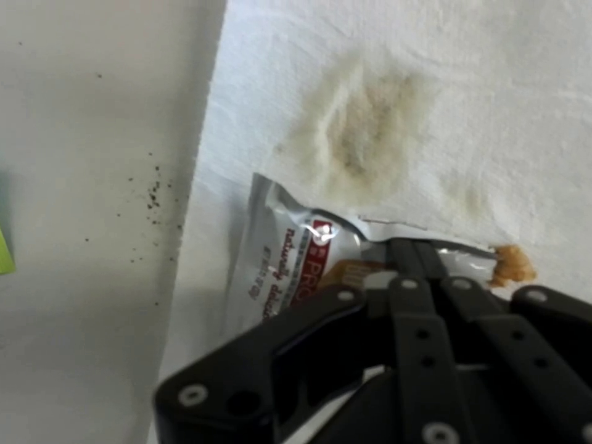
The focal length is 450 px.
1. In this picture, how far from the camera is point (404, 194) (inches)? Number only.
6.3
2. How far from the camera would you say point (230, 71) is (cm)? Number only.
16.3
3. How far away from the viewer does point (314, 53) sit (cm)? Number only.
15.8
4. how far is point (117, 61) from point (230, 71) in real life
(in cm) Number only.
4.1
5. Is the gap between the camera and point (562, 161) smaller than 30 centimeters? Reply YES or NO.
YES
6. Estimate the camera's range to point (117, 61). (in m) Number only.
0.167
